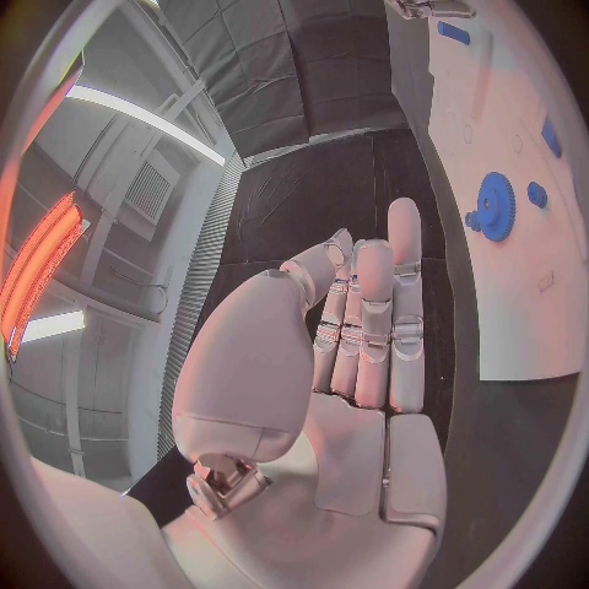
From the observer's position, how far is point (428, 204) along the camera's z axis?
0.644m

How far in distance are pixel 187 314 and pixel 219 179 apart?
151.3cm

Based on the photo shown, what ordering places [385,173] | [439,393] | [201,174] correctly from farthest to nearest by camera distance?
[201,174] → [385,173] → [439,393]

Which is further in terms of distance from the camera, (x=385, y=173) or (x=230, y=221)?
(x=230, y=221)

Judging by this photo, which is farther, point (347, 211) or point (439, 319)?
point (347, 211)

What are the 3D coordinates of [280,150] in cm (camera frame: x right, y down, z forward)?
(-15.3, -104.9, 129.2)

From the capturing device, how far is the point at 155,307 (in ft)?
5.022

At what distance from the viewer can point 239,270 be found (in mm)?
1149

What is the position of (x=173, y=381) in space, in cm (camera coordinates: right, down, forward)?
(-112.7, 62.5, 120.4)

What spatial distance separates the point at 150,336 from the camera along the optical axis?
1.424 metres

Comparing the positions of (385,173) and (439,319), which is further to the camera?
(385,173)

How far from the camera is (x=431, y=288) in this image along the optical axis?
0.605 meters

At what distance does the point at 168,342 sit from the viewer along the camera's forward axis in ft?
4.577

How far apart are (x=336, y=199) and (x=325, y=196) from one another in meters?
0.076

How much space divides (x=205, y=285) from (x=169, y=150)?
1958 millimetres

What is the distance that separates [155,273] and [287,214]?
1830 millimetres

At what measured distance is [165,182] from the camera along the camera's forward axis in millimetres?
1630

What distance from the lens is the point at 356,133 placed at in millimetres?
940

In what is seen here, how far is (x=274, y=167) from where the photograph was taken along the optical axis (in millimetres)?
1270

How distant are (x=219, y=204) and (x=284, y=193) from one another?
3.416ft

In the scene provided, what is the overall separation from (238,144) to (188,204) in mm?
1222

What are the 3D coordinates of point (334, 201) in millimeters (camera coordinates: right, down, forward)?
(213, -431, 891)

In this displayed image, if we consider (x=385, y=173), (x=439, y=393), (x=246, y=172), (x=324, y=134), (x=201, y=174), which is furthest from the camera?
(x=201, y=174)
